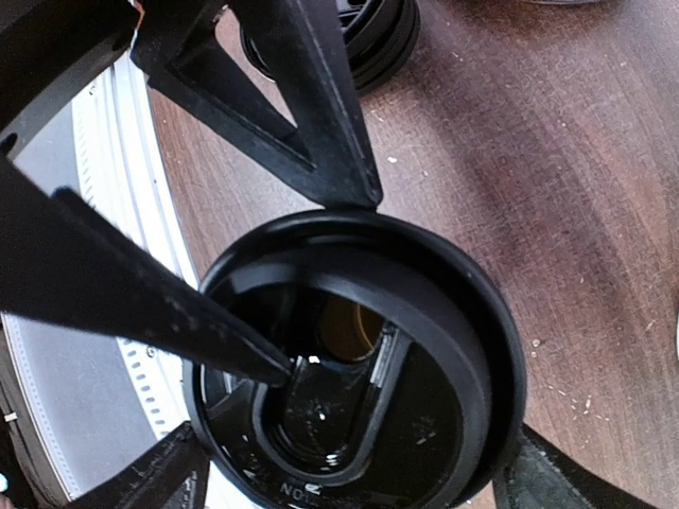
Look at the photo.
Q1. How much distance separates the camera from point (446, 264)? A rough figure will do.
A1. 7cm

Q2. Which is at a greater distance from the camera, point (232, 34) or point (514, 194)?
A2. Point (232, 34)

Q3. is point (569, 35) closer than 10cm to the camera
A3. No

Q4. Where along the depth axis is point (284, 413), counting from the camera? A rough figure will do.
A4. 8cm

